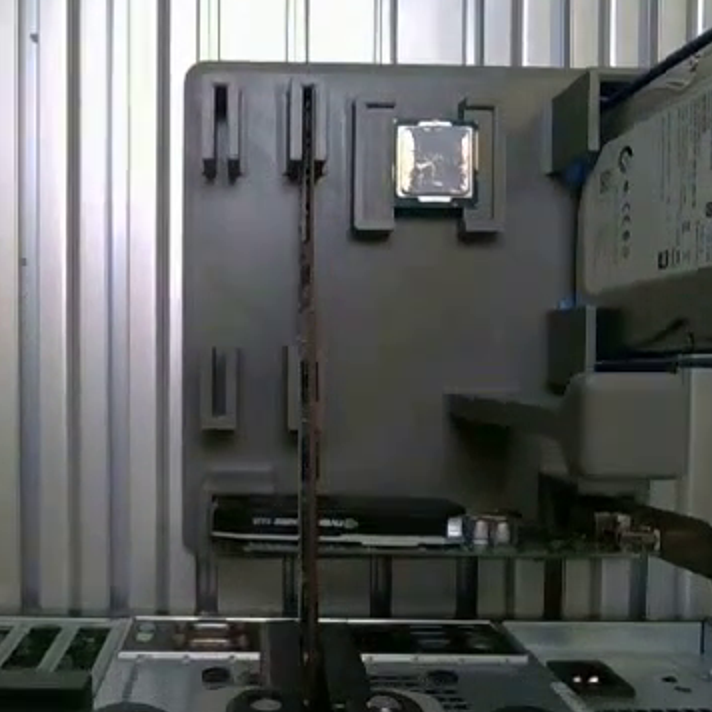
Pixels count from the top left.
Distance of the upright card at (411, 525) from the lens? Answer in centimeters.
27.5 centimeters from the camera.
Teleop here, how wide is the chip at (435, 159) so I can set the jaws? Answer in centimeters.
3.4 centimeters
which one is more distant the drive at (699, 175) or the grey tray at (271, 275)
The grey tray sits farther back.
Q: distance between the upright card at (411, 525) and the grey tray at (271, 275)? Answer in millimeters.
Roughly 127 millimeters in a straight line.
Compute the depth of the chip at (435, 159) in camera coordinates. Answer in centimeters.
Estimated at 32.9 centimeters.
